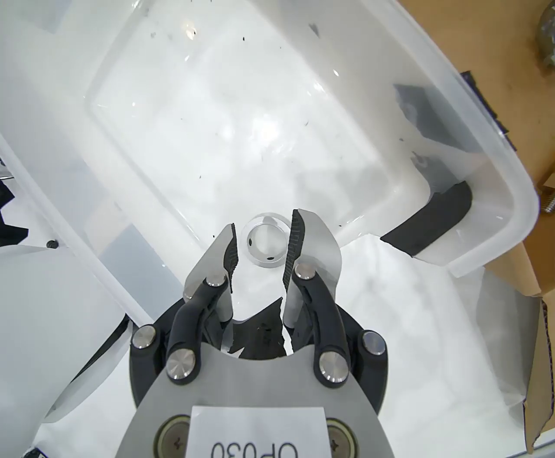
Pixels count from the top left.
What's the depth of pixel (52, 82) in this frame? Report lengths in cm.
19.2 cm
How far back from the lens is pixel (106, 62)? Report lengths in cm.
19.0 cm
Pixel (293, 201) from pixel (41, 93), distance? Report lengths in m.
0.285 m
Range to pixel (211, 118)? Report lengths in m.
0.181 m
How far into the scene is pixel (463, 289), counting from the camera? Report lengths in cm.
16.6 cm
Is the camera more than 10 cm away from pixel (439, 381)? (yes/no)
yes
